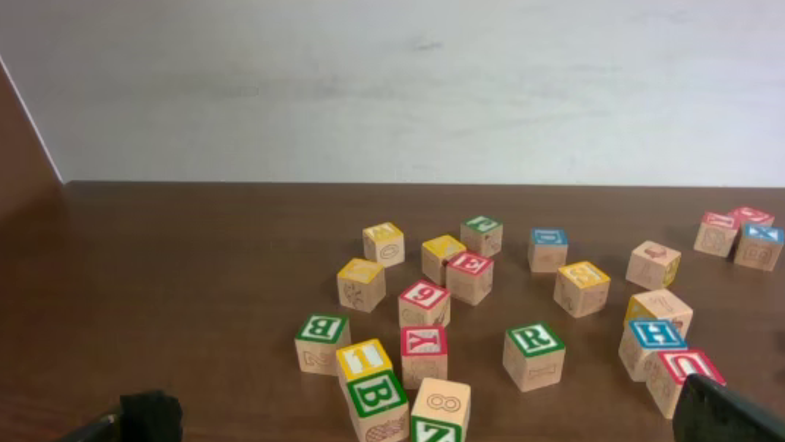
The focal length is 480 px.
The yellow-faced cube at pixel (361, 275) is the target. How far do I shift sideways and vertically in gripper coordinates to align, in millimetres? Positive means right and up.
(-42, -123)
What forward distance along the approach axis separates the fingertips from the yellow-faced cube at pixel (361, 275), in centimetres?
27.0
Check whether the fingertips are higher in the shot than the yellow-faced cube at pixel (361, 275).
no
